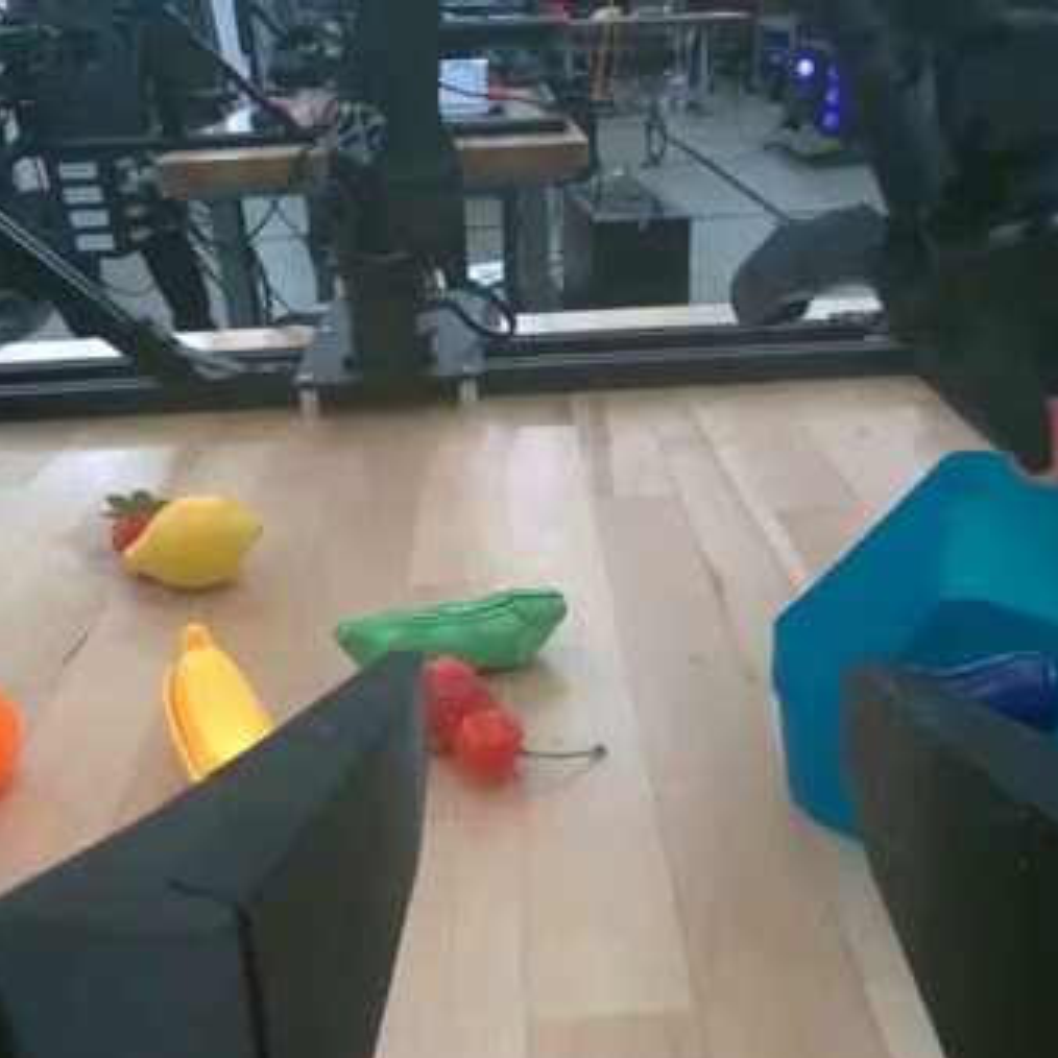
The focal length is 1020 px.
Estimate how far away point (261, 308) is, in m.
2.045
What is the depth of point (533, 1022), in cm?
28.1
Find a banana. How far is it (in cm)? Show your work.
Location: (214, 708)
Endpoints: (167, 721), (239, 673)
Span in pixels = sqrt((239 - 167)**2 + (721 - 673)**2) = 87 px
True span ~ 3.0 cm
Depth = focal length * true span / span in pixels = 1020 * 3.0 / 87 = 35.2 cm
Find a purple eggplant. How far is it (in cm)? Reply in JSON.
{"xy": [1015, 683], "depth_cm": 35.2}
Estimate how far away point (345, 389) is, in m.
0.686
